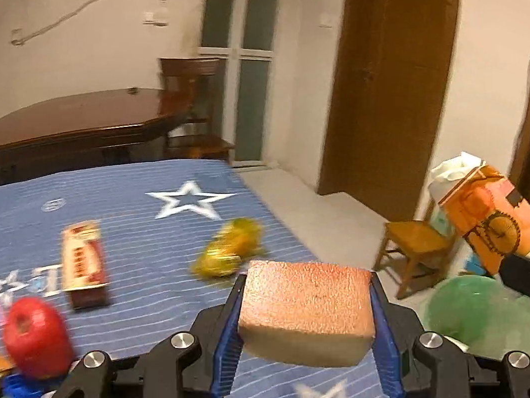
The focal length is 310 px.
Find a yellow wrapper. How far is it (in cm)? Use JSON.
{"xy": [230, 247], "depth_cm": 36.9}
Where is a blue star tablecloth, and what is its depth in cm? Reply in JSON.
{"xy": [157, 222], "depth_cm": 45.0}
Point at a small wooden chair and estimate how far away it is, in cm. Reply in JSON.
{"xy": [413, 251], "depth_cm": 128.2}
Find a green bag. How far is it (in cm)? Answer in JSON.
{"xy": [492, 323], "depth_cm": 41.1}
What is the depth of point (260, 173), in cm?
258.5
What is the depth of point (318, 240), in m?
1.79
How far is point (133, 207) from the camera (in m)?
0.48
